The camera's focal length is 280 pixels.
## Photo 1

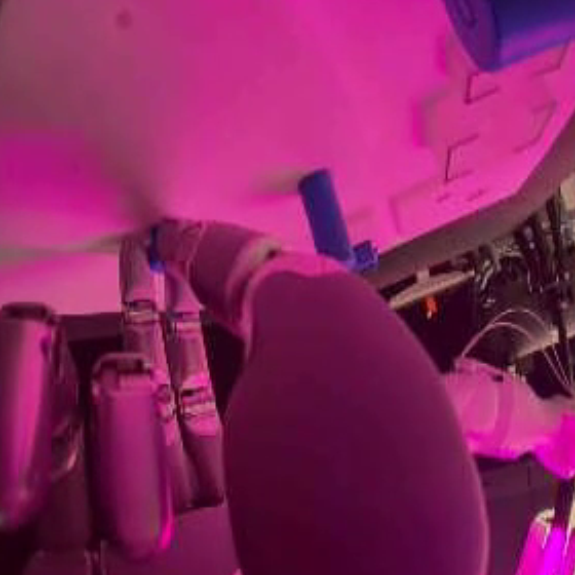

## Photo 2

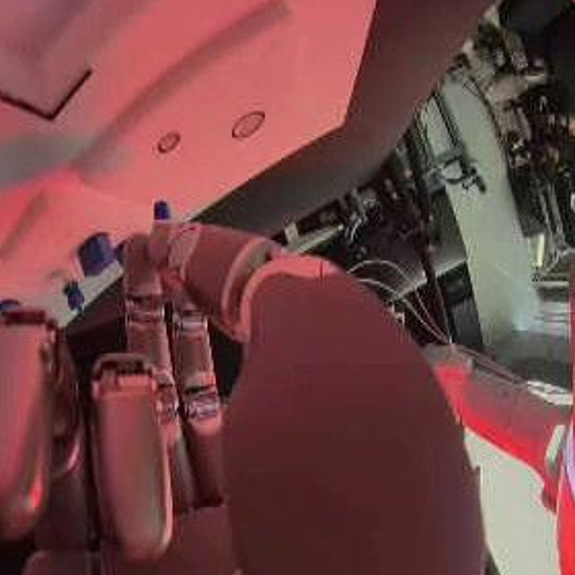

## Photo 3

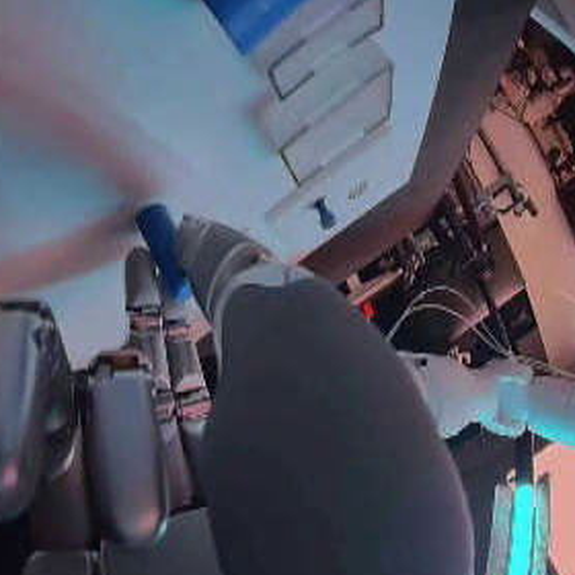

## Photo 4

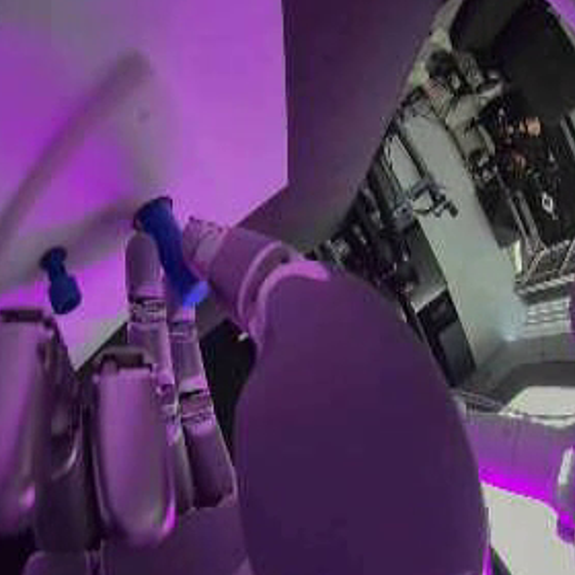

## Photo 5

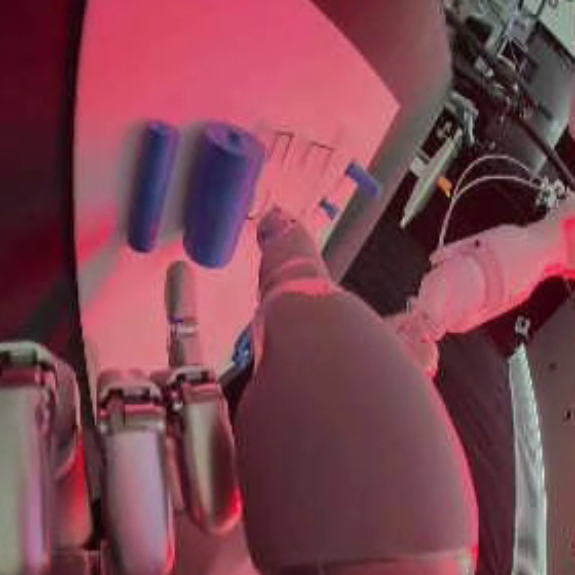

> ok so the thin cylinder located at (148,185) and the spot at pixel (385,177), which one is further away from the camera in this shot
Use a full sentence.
Of the pair the thin cylinder located at (148,185) and the spot at pixel (385,177), the one farther out is the spot at pixel (385,177).
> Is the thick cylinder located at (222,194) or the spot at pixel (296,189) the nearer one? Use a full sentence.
The nearer to the camera, of the thick cylinder located at (222,194) and the spot at pixel (296,189), is the thick cylinder located at (222,194).
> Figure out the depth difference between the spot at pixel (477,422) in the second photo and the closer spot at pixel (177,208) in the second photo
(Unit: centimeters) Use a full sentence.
The extra depth of the spot at pixel (477,422) in the second photo over the spot at pixel (177,208) in the second photo is 18.5 centimeters.
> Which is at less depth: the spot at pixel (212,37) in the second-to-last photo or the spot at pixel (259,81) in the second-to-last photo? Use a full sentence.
Looking at the spot at pixel (212,37) in the second-to-last photo and the spot at pixel (259,81) in the second-to-last photo, what sits nearer the lens is the spot at pixel (212,37) in the second-to-last photo.
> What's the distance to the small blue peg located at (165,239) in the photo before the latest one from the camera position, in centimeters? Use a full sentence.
The small blue peg located at (165,239) in the photo before the latest one lies at roughly 11.3 centimeters from the camera.
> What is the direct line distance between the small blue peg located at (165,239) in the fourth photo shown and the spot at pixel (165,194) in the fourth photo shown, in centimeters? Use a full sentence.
The distance of the small blue peg located at (165,239) in the fourth photo shown from the spot at pixel (165,194) in the fourth photo shown is about 2.4 centimeters.
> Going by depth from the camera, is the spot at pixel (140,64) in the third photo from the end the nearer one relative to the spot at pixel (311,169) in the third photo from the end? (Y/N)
Y
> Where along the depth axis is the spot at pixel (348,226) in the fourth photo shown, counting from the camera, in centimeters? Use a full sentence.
From the lens, the spot at pixel (348,226) in the fourth photo shown is about 59.6 centimeters away.
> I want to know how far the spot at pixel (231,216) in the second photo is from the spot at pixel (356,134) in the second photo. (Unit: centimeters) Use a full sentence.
Taking depth into account, the spot at pixel (231,216) in the second photo and the spot at pixel (356,134) in the second photo are 16.7 centimeters apart.
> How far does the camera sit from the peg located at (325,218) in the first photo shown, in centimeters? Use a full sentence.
The depth at the peg located at (325,218) in the first photo shown is 11.8 centimeters.
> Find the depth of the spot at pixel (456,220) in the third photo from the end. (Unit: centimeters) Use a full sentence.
The z-distance from the camera to the spot at pixel (456,220) in the third photo from the end is 61.6 centimeters.
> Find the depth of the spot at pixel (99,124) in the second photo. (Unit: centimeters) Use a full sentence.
From where the picture was taken, the spot at pixel (99,124) in the second photo is about 9.2 centimeters away.
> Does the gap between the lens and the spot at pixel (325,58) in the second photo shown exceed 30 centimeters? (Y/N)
N
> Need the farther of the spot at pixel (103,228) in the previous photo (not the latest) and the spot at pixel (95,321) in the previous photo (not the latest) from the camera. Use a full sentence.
Between the spot at pixel (103,228) in the previous photo (not the latest) and the spot at pixel (95,321) in the previous photo (not the latest), the object deeper in the scene is the spot at pixel (95,321) in the previous photo (not the latest).
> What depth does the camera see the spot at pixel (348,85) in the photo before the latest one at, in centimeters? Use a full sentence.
The depth at the spot at pixel (348,85) in the photo before the latest one is 16.2 centimeters.
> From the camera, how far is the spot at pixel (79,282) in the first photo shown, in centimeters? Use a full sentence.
The spot at pixel (79,282) in the first photo shown sits 13.2 centimeters from the camera.
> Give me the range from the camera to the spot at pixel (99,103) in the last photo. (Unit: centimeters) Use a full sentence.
The depth at the spot at pixel (99,103) in the last photo is 7.9 centimeters.
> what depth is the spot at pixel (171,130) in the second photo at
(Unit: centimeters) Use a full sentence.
The spot at pixel (171,130) in the second photo lies at roughly 12.0 centimeters from the camera.
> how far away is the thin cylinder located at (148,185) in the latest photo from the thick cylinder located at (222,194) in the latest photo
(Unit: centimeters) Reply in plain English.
Straight-line distance, the thick cylinder located at (222,194) in the latest photo to the thin cylinder located at (148,185) in the latest photo: 3.5 centimeters.
